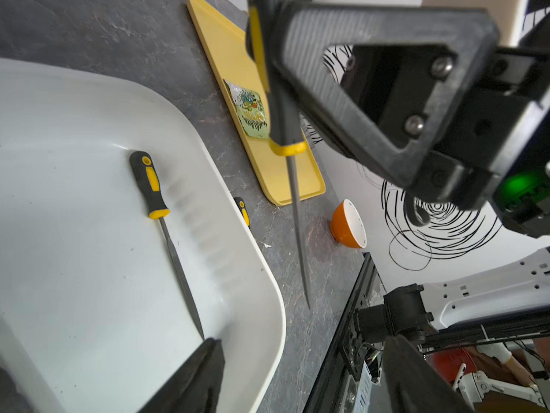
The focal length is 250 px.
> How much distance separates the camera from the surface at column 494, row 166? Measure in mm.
88mm, roughly.
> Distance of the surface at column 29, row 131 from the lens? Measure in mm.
Somewhere near 186mm.
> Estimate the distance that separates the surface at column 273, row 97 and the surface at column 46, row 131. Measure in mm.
Approximately 196mm.
